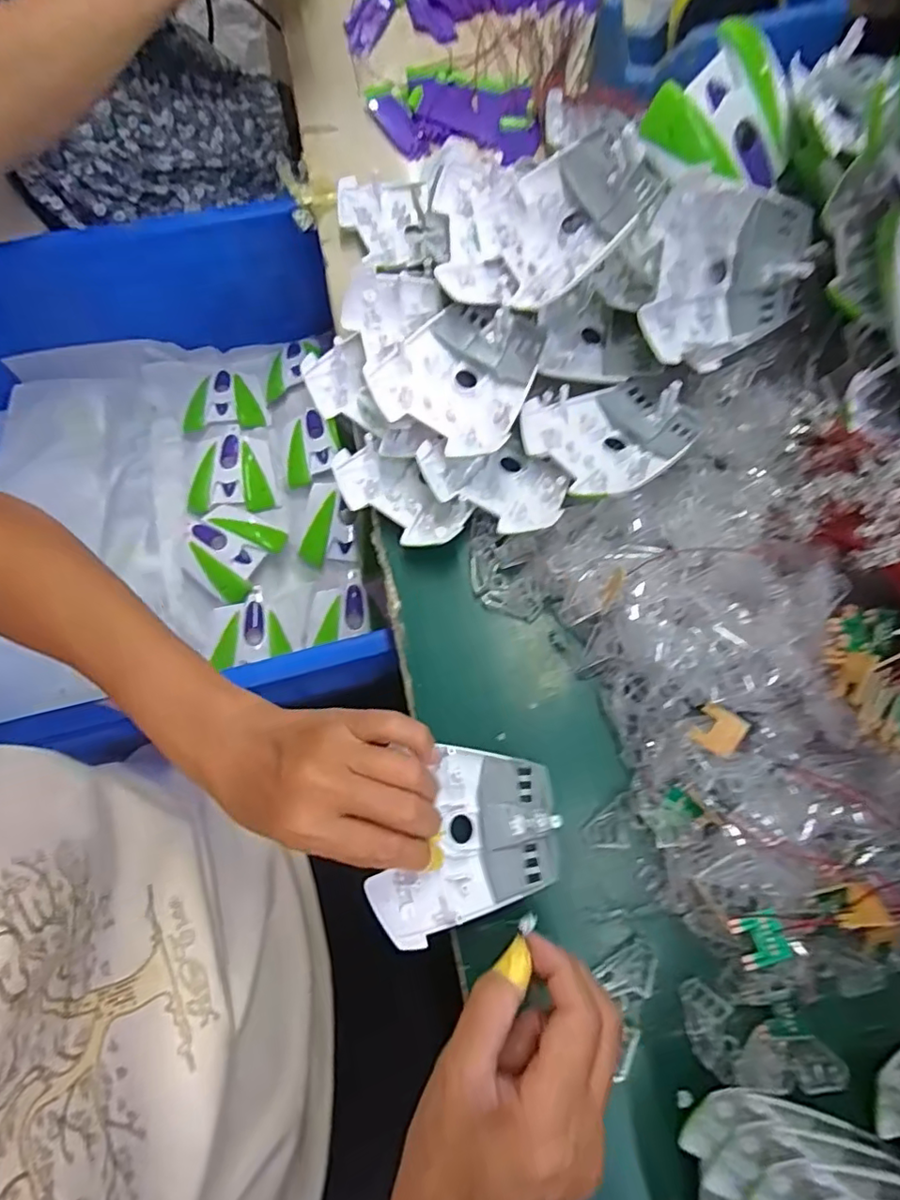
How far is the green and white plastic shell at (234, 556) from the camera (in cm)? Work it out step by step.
Edge pixels: (182, 546), (286, 546)
Physical span ≈ 10.8 cm
Span in the image = 286 - 182 = 104 px
Focal length ≈ 550 px
Depth = focal length × physical span / span in the image = 550 × 10.8 / 104 = 57.1 cm
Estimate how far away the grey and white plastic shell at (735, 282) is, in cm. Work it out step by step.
Edge pixels: (699, 169), (699, 371)
Physical span ≈ 13.3 cm
Span in the image = 371 - 169 = 202 px
Depth = focal length × physical span / span in the image = 550 × 13.3 / 202 = 36.2 cm
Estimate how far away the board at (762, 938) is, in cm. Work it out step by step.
Edge pixels: (752, 914), (772, 967)
Physical span ≈ 3.0 cm
Span in the image = √((772 - 752)² + (967 - 914)²) = 57 px
Depth = focal length × physical span / span in the image = 550 × 3.0 / 57 = 28.9 cm
